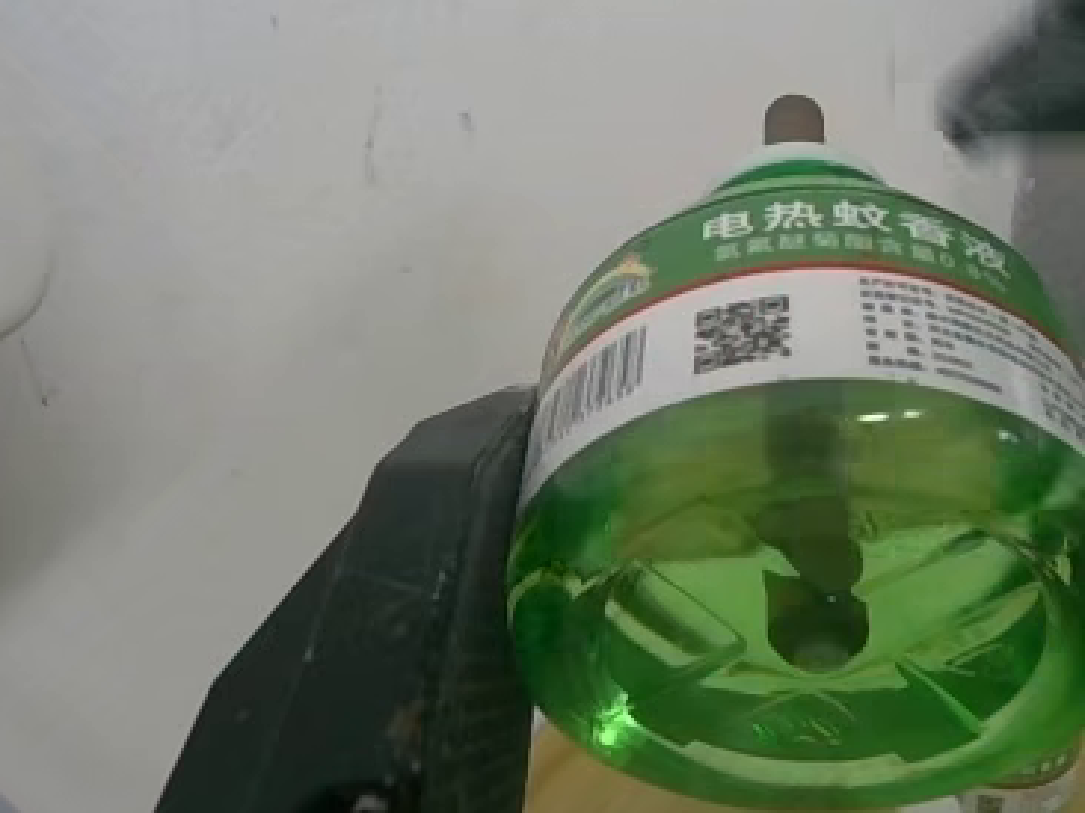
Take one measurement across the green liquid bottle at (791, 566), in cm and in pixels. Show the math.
Real span ~ 4.6 cm
Opposite edges: (640, 776), (1015, 257)
Apparent span = sqrt((1015 - 640)**2 + (776 - 257)**2) = 640 px
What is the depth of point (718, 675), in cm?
8.1
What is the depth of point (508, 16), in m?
0.259
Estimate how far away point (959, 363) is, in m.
0.071
